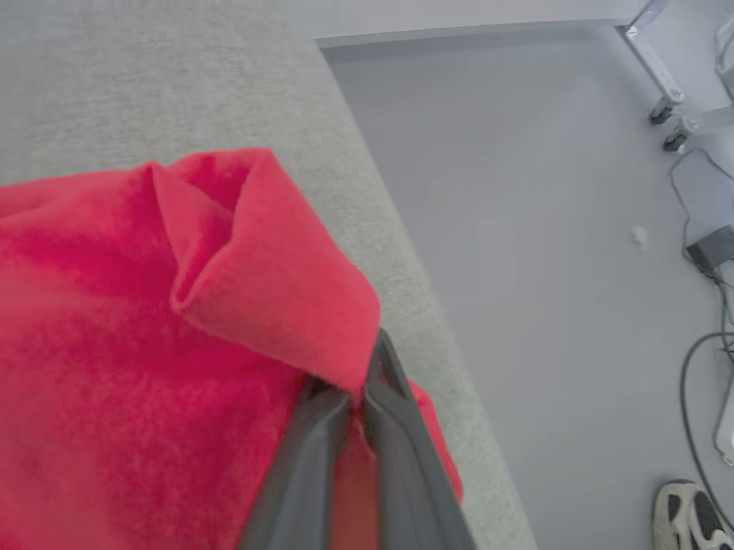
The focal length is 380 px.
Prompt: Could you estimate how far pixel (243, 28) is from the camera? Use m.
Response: 0.261 meters.

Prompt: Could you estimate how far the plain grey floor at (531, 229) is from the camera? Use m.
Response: 0.616 meters.

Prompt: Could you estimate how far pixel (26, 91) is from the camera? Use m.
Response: 0.189 meters.

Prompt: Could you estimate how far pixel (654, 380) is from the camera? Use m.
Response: 0.579 meters.

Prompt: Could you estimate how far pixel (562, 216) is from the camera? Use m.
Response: 0.641 meters.

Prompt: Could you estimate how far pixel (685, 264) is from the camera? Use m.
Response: 0.674 meters.

